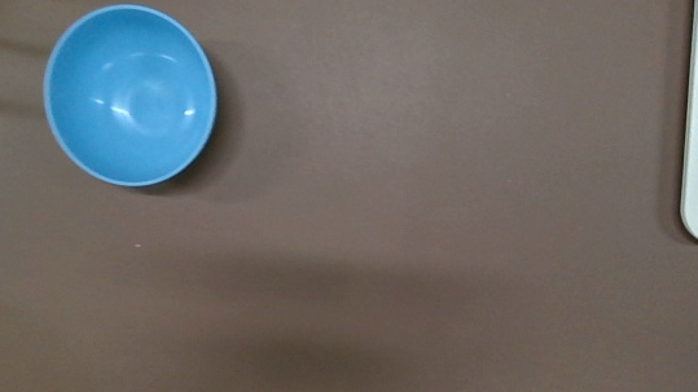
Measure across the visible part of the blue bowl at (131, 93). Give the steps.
Physical size ≈ 13.7 cm
Edge pixels: (130, 5), (130, 185)
Size in pixels = 185 - 5 = 180 px
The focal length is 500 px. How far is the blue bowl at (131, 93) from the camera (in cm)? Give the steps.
Depth = focal length · physical size / size in pixels = 500 · 13.7 / 180 = 38.1 cm
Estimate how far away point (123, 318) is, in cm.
46.4
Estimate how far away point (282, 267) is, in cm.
44.5
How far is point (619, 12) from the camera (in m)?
0.393
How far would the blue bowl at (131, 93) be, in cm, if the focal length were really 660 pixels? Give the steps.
Depth = focal length · physical size / size in pixels = 660 · 13.7 / 180 = 50.2 cm
